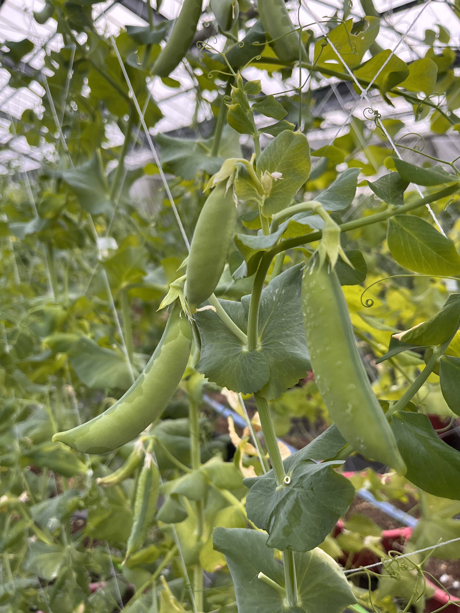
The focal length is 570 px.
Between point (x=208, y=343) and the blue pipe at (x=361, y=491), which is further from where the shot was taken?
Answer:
blue pipe at (x=361, y=491)
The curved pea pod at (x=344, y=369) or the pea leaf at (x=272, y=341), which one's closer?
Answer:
curved pea pod
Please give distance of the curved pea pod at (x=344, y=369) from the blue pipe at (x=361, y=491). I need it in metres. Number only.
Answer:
0.289
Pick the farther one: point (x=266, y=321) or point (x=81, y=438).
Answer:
point (x=266, y=321)
